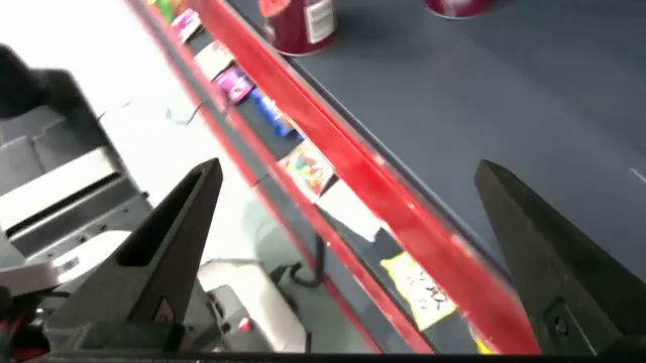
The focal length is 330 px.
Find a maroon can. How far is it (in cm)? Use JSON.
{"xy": [299, 19], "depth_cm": 25.1}
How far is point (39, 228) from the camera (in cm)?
39.8
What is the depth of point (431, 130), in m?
0.245
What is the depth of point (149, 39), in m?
1.685
